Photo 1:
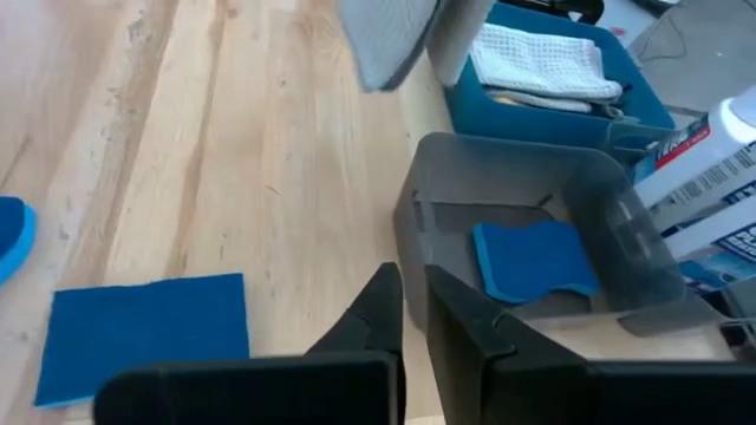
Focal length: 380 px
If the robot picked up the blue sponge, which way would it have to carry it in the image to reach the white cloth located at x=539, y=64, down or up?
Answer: up
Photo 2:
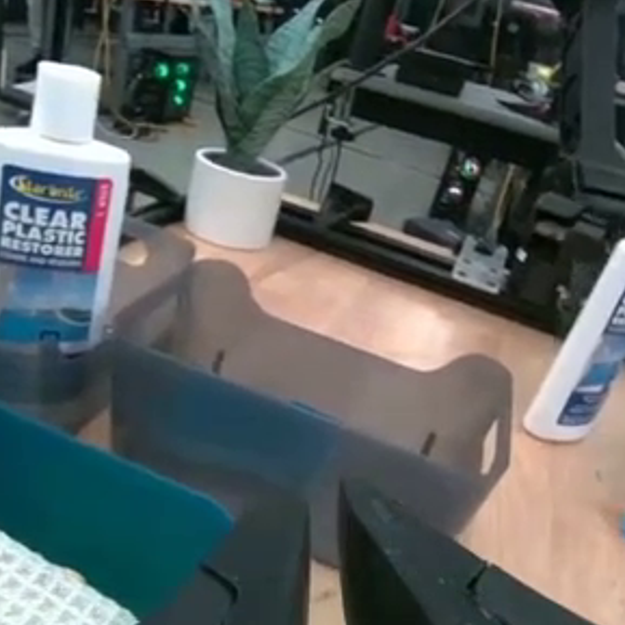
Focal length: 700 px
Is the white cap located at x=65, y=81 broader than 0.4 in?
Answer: yes
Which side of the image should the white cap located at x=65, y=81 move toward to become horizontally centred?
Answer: right
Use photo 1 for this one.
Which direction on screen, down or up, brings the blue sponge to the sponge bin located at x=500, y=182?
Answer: up
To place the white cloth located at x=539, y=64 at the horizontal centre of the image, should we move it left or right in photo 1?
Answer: left
